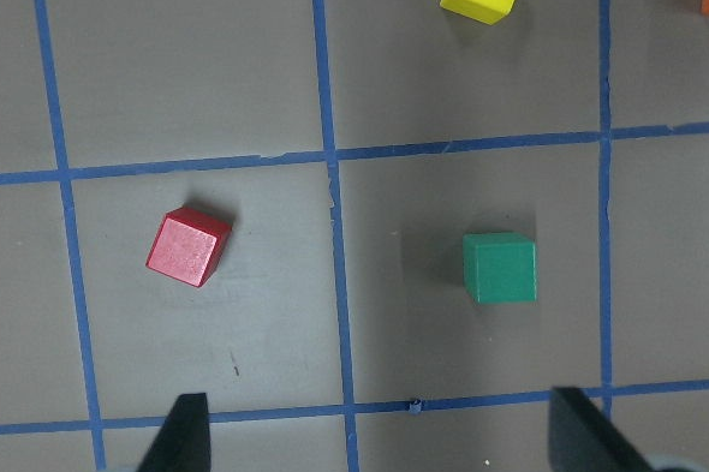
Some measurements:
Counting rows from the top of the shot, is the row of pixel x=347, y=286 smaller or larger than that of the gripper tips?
Smaller

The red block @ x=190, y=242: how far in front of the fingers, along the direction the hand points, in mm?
Around 298 mm

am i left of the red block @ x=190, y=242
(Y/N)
N

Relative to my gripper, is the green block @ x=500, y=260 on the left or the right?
Right

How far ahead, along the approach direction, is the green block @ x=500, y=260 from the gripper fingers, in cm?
Around 29.6 cm

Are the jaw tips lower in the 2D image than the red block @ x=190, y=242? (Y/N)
Y

